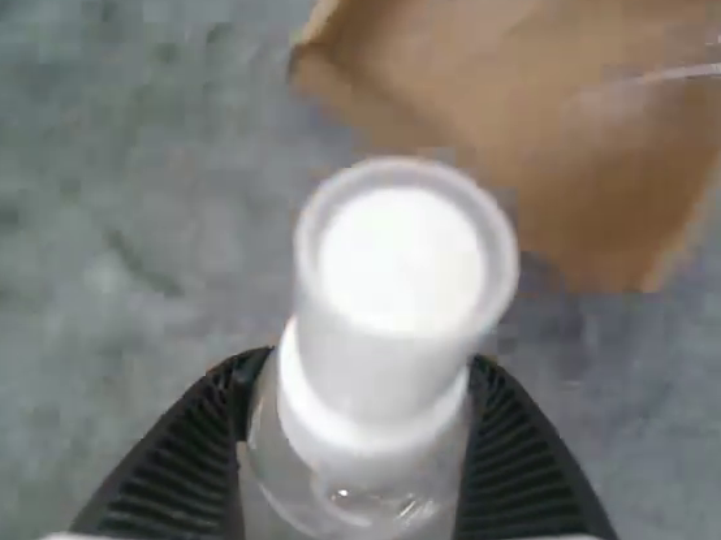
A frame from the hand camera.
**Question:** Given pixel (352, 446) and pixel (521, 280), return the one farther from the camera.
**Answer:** pixel (521, 280)

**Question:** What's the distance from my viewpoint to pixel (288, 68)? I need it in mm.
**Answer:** 246mm

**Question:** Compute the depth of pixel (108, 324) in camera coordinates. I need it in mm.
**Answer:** 230mm

